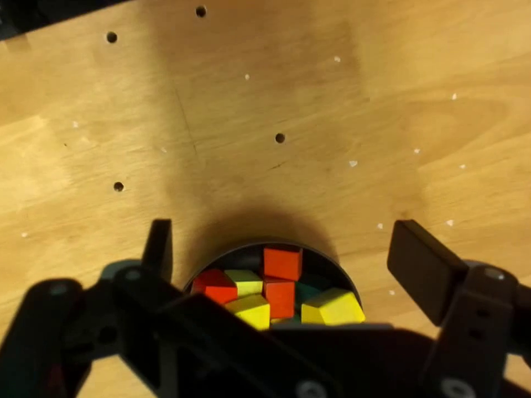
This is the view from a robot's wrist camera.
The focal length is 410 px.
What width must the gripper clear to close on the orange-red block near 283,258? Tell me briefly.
The orange-red block near 283,258: about 3.4 cm.
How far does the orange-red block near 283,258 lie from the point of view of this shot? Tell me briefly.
37.5 cm from the camera.
